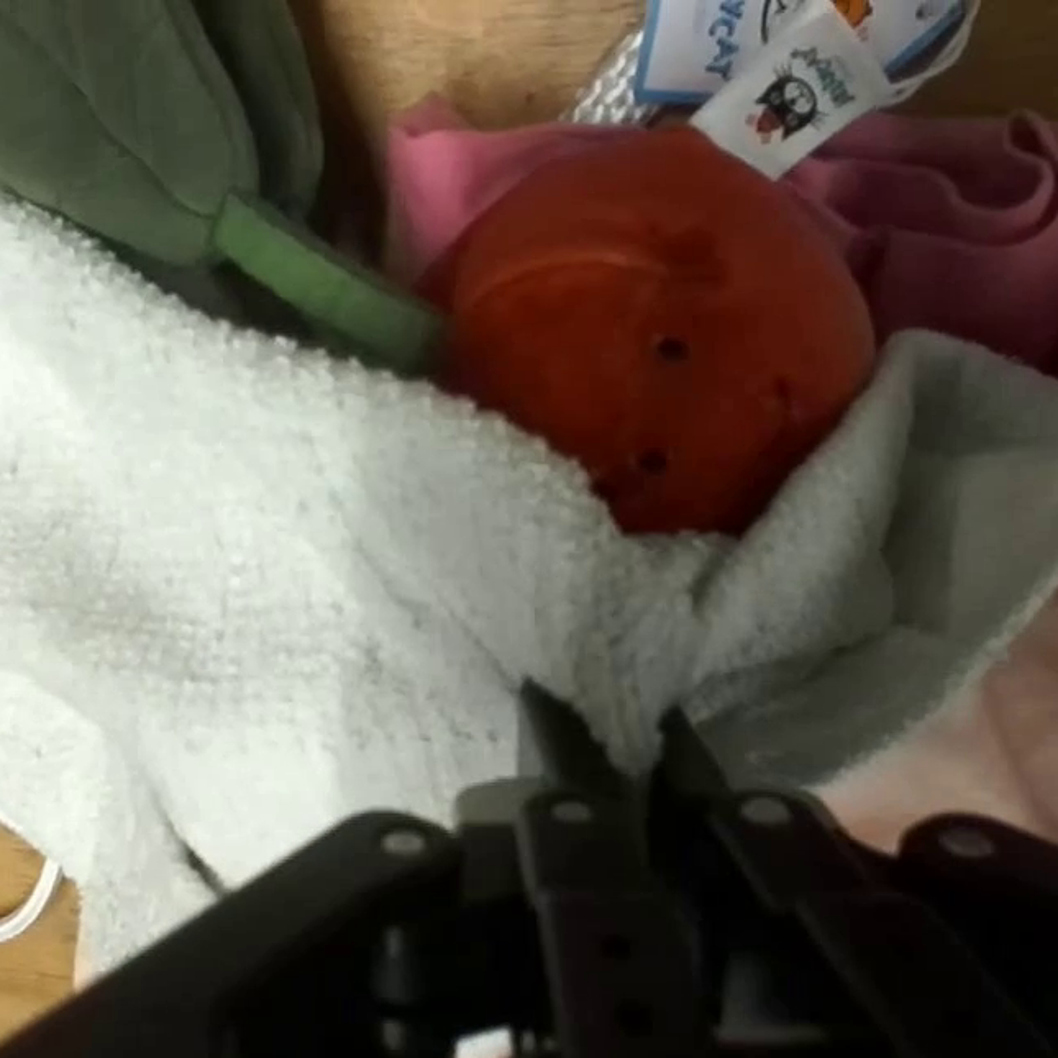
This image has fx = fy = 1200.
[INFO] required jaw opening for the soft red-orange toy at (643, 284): 5.7 centimetres
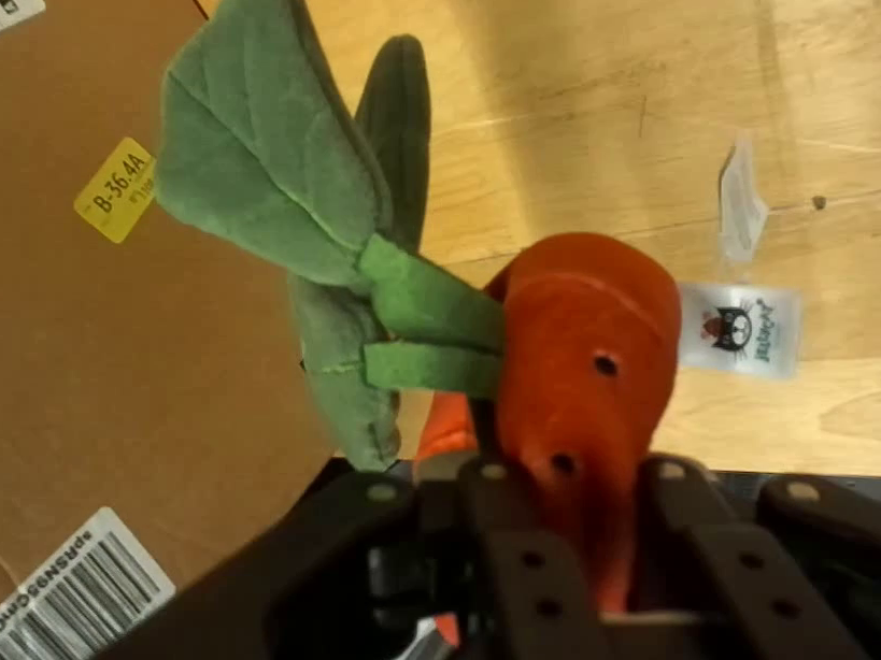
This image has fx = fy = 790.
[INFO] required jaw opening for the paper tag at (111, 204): 2.5 centimetres
